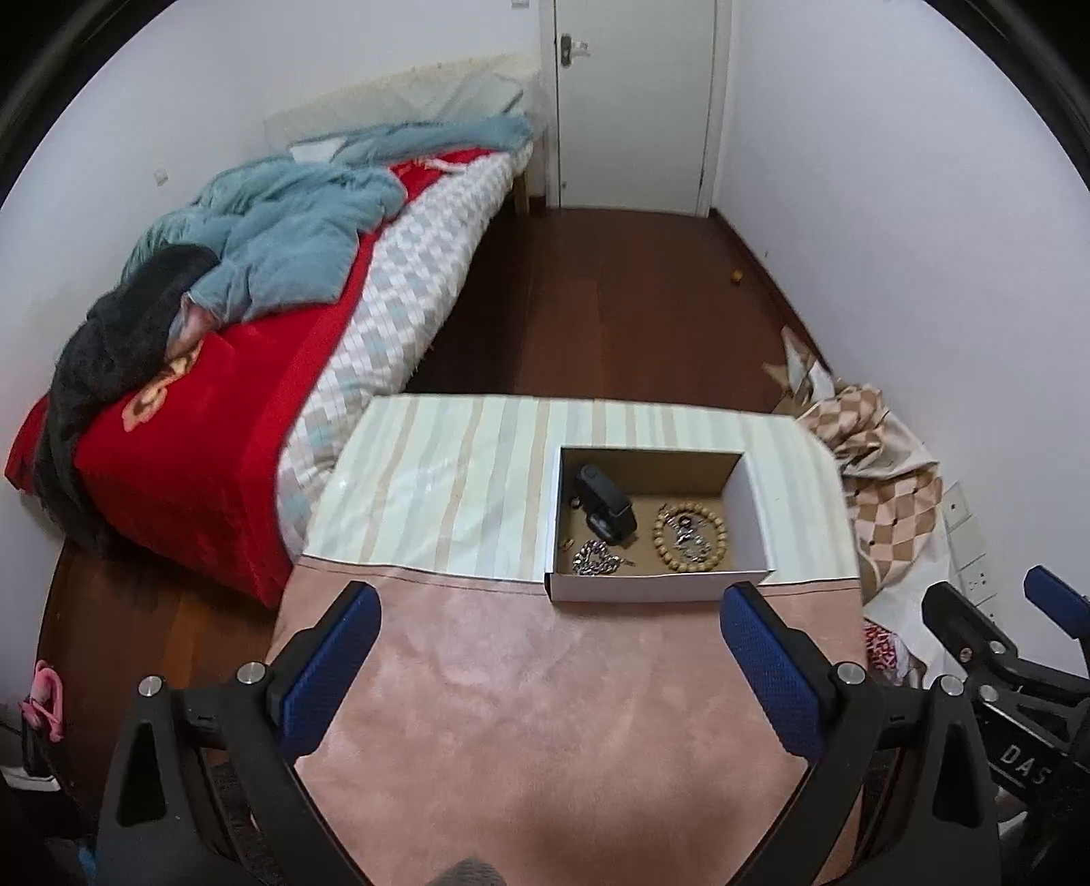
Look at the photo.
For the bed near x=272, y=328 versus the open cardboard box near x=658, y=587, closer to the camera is the open cardboard box.
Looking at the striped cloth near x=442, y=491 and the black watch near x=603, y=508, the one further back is the striped cloth.
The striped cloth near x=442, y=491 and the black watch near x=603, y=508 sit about 17cm from each other.
